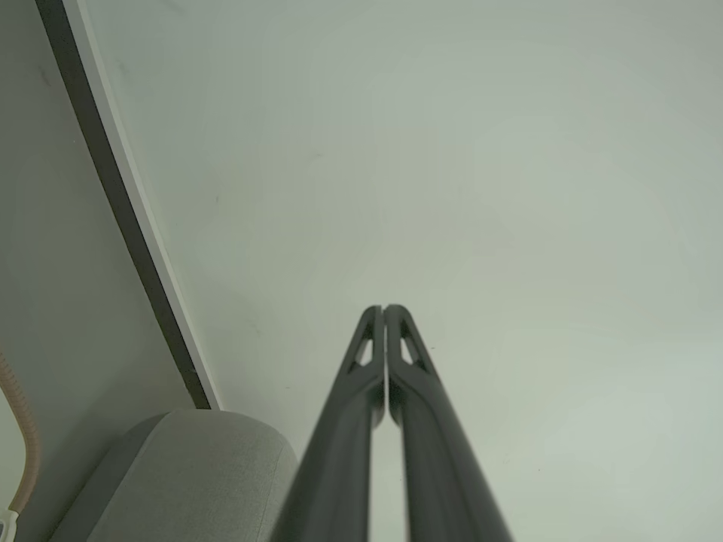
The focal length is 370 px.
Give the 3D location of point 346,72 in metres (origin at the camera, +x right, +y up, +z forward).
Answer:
(-0.020, 0.284, 0.534)

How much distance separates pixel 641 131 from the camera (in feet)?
1.757

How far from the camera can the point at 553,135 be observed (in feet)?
1.821

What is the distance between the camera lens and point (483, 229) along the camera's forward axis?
64.3 centimetres

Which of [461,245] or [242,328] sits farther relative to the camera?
[242,328]

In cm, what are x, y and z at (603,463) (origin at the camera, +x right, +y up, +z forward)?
(68.5, -54.5, 96.4)

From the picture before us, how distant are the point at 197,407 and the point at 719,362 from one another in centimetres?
124.8

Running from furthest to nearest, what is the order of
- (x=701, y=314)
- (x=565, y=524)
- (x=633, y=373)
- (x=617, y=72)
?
(x=565, y=524) > (x=633, y=373) > (x=701, y=314) > (x=617, y=72)

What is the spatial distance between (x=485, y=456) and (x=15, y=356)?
1036 mm

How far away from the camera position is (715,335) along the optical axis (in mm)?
707

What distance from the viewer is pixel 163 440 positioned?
1.996ft

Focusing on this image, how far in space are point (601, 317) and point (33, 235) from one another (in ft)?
3.237

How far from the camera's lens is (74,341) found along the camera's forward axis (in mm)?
596

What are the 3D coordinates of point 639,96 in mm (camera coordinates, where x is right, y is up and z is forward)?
(406, 255, 513)

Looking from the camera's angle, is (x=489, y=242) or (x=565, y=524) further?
(x=565, y=524)

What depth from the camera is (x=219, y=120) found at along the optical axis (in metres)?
0.582

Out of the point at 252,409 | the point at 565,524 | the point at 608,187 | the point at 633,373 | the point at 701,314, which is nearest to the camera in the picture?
the point at 608,187

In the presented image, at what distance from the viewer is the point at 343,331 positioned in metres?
0.789

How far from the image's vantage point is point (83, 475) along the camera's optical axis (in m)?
0.599

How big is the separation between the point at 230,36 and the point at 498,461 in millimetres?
1144

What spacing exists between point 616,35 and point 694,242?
39.2 cm

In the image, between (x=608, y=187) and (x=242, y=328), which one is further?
(x=242, y=328)

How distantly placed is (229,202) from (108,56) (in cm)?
26.5
